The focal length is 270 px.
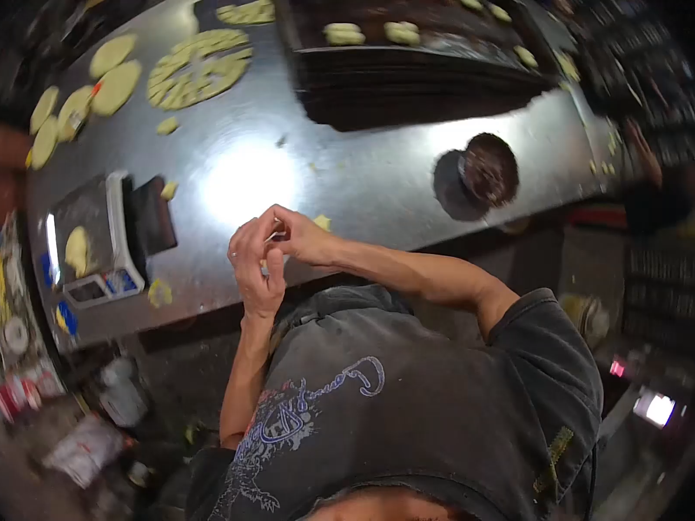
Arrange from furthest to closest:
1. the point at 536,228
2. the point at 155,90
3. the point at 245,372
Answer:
the point at 536,228 → the point at 155,90 → the point at 245,372

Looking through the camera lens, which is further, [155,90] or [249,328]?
[155,90]

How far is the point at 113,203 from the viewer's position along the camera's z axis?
0.453m

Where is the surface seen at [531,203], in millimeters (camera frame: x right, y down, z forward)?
(617, -190, 721)

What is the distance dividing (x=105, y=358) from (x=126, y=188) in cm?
131.9

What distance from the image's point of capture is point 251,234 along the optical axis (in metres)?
0.345

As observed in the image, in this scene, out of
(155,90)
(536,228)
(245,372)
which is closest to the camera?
(245,372)

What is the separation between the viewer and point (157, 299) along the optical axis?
578 mm

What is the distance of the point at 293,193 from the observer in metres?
0.617

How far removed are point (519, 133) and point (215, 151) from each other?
0.938m

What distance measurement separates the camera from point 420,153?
65.4 centimetres

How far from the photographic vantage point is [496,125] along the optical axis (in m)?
0.671

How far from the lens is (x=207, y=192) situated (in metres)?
0.588

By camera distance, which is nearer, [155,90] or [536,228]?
[155,90]

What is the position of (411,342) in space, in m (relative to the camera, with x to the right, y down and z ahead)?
(0.069, 0.087, 0.269)

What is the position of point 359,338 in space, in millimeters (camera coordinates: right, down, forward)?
(15, 94, 316)

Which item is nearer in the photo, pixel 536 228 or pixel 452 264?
pixel 452 264

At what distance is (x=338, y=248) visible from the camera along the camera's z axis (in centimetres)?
38.3

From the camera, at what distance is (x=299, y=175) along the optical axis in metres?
0.617

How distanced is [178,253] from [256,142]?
35.0cm

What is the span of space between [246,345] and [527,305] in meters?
0.383

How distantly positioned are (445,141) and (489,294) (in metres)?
0.501

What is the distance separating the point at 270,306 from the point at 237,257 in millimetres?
86
